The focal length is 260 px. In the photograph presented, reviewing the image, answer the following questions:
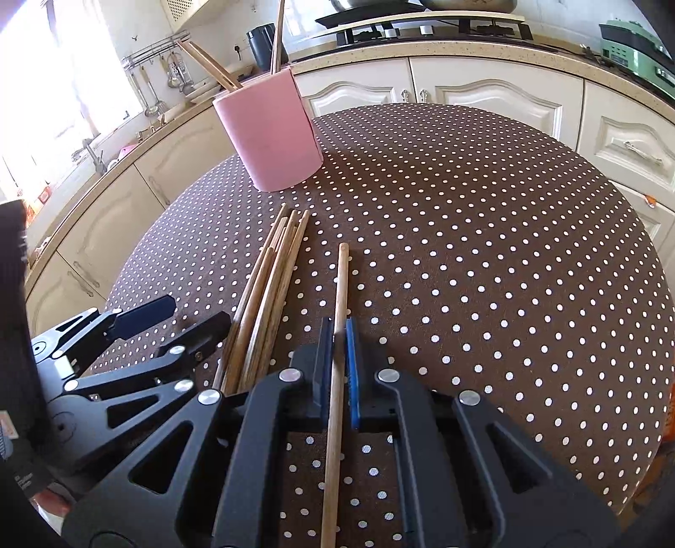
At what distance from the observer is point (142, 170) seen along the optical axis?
2.301 feet

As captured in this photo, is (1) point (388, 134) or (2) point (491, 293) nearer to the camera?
(2) point (491, 293)

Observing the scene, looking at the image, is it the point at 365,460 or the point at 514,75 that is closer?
the point at 365,460

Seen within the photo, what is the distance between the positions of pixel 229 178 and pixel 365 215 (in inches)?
8.78

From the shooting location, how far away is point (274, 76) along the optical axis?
0.175 metres

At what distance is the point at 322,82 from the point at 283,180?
0.557 metres

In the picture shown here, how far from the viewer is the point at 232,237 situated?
0.219m

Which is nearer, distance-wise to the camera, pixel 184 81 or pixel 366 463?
pixel 366 463

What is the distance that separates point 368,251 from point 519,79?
0.537 metres

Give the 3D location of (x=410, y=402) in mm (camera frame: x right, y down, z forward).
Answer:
(20, 41, 65)

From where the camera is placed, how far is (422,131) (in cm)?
26.1

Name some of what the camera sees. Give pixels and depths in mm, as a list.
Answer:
- polka-dot bench [485, 253]: 139 mm
- single wooden chopstick [340, 287]: 146 mm

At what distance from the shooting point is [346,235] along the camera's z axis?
180mm

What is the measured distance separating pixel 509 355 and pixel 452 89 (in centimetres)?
58.4

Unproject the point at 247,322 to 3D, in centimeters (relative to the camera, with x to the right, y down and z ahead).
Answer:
(-5.3, 3.6, 14.0)

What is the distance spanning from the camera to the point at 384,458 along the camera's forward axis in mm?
86

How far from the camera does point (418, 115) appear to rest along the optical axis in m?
0.297

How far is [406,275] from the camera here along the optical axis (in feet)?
0.475
